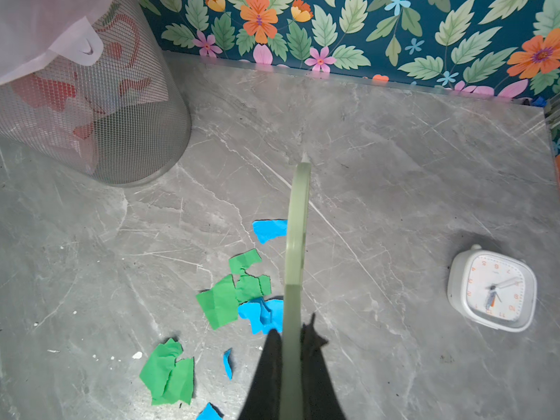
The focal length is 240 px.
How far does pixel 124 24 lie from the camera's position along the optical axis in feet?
0.89

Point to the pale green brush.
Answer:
(295, 234)

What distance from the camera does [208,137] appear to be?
0.45 metres

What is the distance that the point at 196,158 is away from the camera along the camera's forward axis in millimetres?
440

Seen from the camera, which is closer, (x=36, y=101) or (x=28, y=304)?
(x=36, y=101)

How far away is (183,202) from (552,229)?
606mm

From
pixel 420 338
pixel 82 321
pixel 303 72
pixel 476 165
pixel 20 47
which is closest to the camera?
pixel 20 47

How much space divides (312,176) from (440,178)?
219mm

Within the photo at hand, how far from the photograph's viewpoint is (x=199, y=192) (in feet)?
1.38

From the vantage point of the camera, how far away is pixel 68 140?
0.32 metres

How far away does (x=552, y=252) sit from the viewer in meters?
0.36

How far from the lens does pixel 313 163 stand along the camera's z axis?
427 millimetres

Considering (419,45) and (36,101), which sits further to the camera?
(419,45)

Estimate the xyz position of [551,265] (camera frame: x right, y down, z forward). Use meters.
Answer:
(0.416, 0.080, 0.359)

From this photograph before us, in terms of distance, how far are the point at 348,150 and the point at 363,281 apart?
0.700ft

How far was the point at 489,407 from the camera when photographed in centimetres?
31.3

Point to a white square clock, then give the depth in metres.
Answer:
(493,289), 0.319 metres

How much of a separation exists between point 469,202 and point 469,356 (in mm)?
218

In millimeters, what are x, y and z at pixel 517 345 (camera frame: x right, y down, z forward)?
(332, 179, 331)
